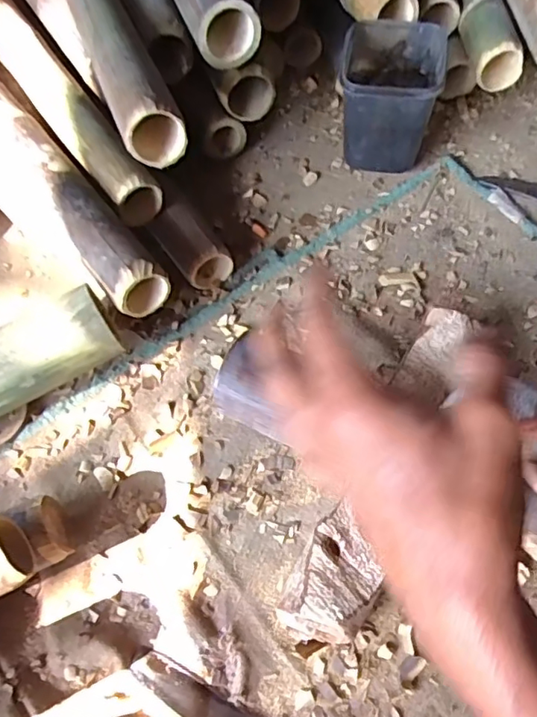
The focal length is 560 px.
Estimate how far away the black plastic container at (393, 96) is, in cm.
67.9
